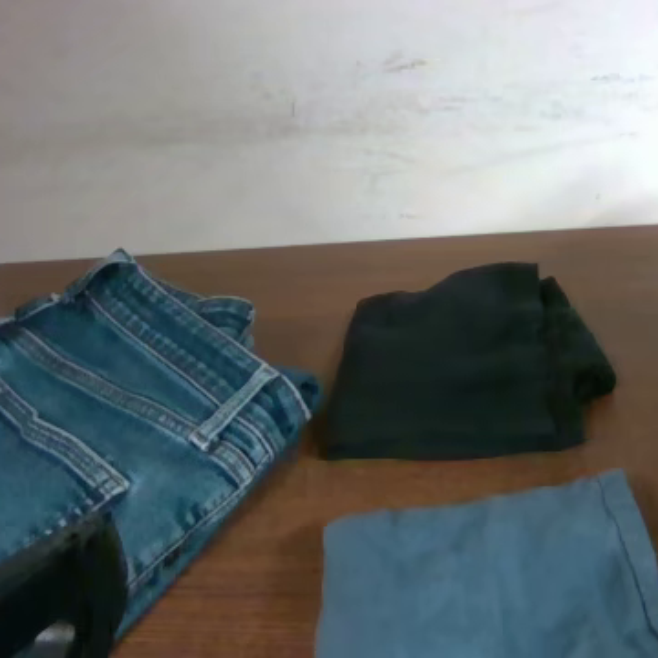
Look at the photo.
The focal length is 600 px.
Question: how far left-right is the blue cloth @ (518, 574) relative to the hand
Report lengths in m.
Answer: right 0.041 metres

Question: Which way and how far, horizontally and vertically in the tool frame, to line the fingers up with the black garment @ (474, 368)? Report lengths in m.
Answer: right 0.038 metres / down 0.123 metres

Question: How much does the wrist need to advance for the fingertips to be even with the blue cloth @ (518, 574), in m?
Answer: 0.099 metres

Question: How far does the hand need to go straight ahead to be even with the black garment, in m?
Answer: 0.272 metres

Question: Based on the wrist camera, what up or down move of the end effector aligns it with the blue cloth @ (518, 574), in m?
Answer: down 0.120 metres

